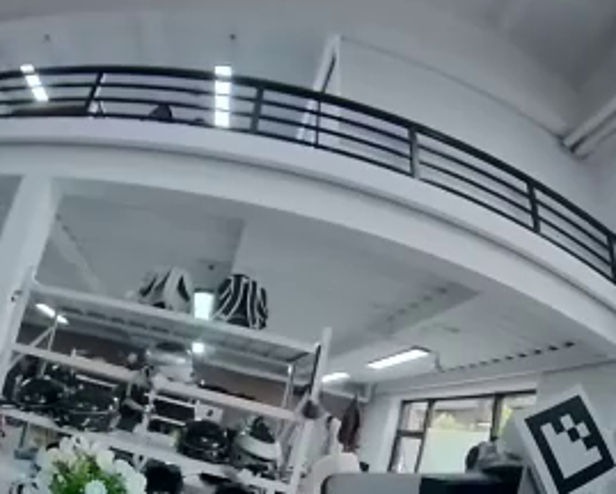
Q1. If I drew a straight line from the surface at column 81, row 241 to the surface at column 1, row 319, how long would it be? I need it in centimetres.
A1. They're about 206.1 cm apart.

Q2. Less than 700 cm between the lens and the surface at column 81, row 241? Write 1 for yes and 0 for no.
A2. 1

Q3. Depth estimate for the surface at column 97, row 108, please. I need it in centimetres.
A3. About 270.1 cm from the camera.

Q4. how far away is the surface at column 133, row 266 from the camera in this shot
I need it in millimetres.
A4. About 3912 mm from the camera.

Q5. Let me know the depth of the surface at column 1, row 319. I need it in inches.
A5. I'd estimate 59.1 in.

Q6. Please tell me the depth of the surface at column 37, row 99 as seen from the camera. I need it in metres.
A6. It's about 2.604 m away.

